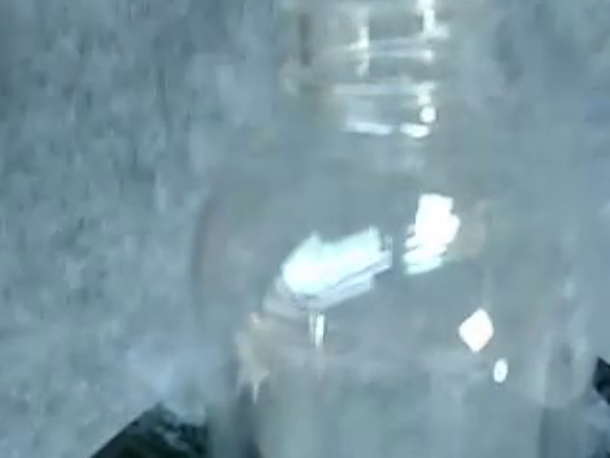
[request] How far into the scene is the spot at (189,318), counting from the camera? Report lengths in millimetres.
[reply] 226mm
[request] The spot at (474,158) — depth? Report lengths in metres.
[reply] 0.189m
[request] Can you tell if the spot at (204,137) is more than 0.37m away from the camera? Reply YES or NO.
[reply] NO
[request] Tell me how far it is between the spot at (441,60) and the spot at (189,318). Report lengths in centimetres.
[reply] 9.3cm
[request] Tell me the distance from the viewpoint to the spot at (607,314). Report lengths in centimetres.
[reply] 21.3cm
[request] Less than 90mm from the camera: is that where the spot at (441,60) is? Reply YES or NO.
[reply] NO
